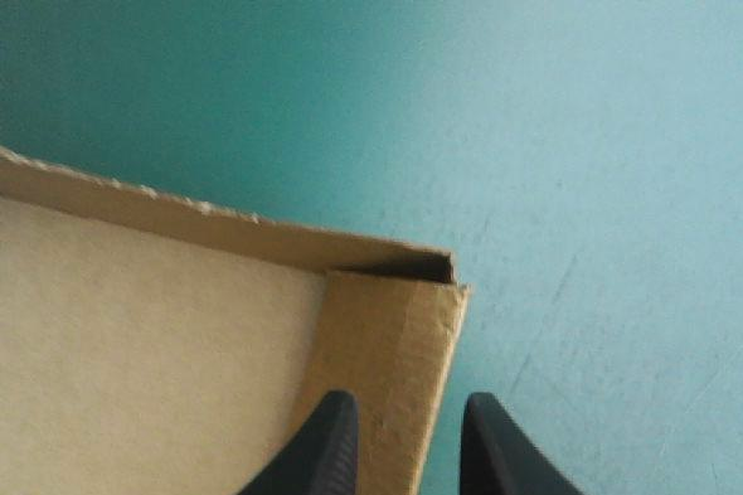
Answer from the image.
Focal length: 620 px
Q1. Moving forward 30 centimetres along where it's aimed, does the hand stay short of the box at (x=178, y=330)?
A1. No.

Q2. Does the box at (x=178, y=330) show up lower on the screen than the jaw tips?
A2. No.

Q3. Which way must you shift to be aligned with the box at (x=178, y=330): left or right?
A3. Left.

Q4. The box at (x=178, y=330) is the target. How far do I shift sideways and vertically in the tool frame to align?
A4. 10.1 centimetres to the left, then 4.8 centimetres down.

